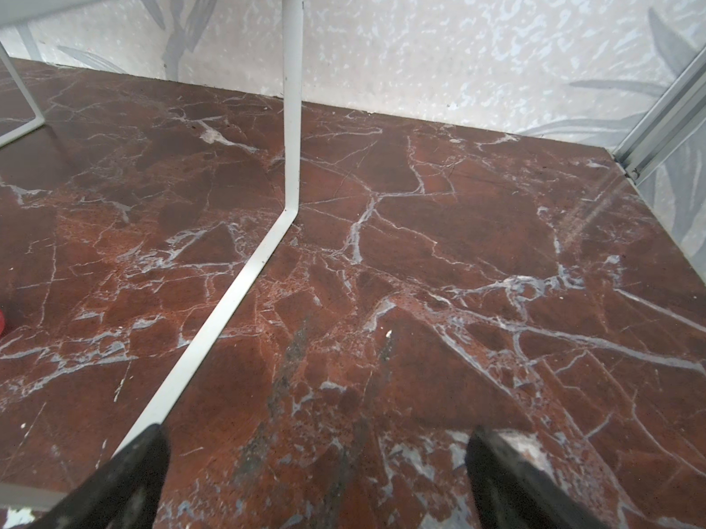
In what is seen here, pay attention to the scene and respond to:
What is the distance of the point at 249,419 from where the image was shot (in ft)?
0.500

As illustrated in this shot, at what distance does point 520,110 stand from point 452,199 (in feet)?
0.675

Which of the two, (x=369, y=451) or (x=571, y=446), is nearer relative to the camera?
(x=369, y=451)

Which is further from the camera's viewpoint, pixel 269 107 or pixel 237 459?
pixel 269 107

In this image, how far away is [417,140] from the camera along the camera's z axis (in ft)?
1.142

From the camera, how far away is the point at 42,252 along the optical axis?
18.7 cm

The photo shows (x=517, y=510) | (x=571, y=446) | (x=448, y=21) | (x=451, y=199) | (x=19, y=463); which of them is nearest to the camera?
(x=517, y=510)

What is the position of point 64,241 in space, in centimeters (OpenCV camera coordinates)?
(-21.1, -1.6, 19.4)

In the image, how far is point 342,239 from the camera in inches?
9.48

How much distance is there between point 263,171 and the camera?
27.6 cm

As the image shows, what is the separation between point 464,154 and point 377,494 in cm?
30.9

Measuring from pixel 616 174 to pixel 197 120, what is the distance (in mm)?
452

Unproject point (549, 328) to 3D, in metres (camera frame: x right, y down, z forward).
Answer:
(0.130, 0.040, 0.222)

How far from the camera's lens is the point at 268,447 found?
147 mm

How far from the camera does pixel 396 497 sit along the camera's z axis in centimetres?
14.6

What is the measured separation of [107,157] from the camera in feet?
0.836

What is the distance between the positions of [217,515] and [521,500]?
4.89 inches

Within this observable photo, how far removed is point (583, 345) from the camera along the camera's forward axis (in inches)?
8.62

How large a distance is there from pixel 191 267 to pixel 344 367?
12.4 cm

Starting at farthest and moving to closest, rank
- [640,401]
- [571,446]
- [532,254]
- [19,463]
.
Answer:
[532,254] > [640,401] > [571,446] > [19,463]

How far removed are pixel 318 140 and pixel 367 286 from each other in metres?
0.178

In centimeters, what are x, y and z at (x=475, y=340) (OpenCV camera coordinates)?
(7.7, 4.6, 20.6)

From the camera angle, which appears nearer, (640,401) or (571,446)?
(571,446)
